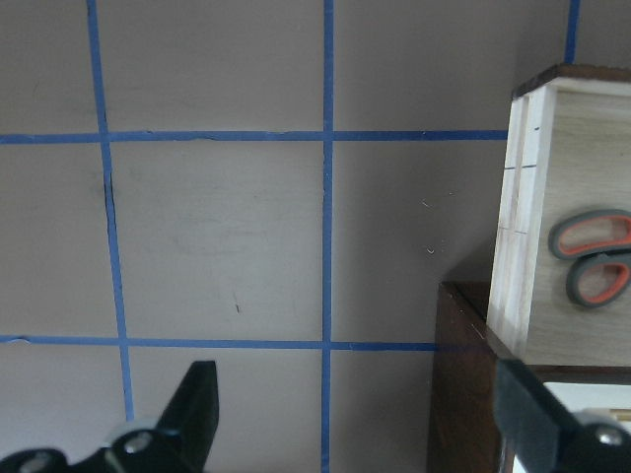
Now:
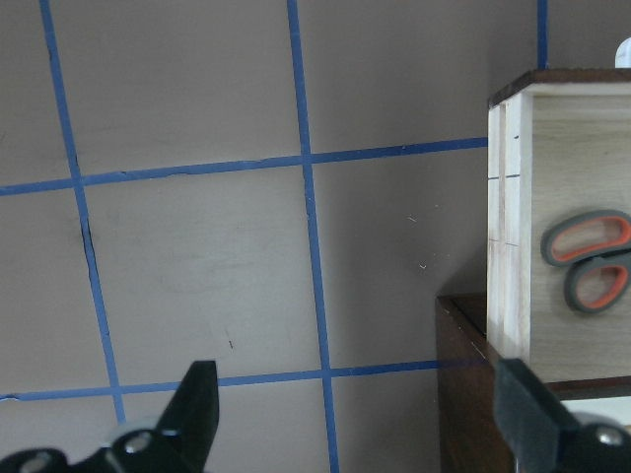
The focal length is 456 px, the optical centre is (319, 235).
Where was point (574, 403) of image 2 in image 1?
[564, 386]
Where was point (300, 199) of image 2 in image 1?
[318, 174]
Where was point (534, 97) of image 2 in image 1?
[558, 91]
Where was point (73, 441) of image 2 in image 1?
[78, 387]
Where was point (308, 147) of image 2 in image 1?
[330, 124]
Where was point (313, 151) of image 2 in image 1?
[335, 128]
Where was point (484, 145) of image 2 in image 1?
[503, 137]
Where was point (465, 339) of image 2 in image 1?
[466, 322]
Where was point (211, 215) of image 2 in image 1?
[230, 181]
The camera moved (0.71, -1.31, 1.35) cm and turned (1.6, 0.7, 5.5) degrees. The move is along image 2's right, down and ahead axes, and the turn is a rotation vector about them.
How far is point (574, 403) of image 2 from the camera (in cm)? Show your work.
In image 1: (564, 386)
Lens distortion: small
Without the rotation = (564, 386) rotated by (-1.6, -0.7, -5.5) degrees = (573, 375)
Disparity in y = 375 − 403 = -28 px
Pixels from centre = 375 − 235 = 140 px
Depth = (focal length × move down − pixels from centre × move ahead) ÷ disparity = (456 × (-1.31) − 140 × 1.35) ÷ (-28) = (-597.36 − 189) ÷ (-28) = -786.36 ÷ (-28) = 28.1 cm
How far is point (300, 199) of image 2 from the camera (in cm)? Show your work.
In image 1: (318, 174)
Lens distortion: small
Without the rotation = (318, 174) rotated by (-1.6, -0.7, -5.5) degrees = (307, 188)
Disparity in y = 188 − 199 = -11 px
Pixels from centre = 188 − 235 = -47 px
Depth = (focal length × move down − pixels from centre × move ahead) ÷ disparity = (456 × (-1.31) − (-47) × 1.35) ÷ (-11) = (-597.36 − (-63.45)) ÷ (-11) = -533.91 ÷ (-11) = 48.5 cm
